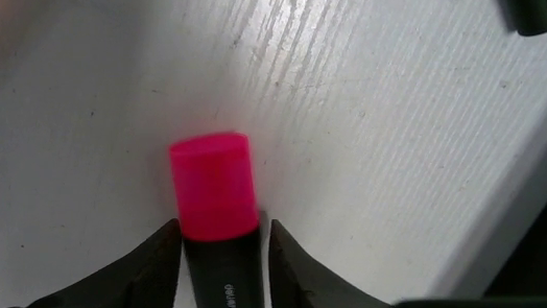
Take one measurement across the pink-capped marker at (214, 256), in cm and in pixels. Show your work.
Real size ≈ 2.5 cm
Endpoints: (188, 261), (259, 250)
Size in pixels = sqrt((259 - 188)^2 + (261 - 250)^2) = 72 px
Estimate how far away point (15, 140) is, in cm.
12.9
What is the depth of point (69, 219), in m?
0.14
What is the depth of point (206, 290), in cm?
14.6
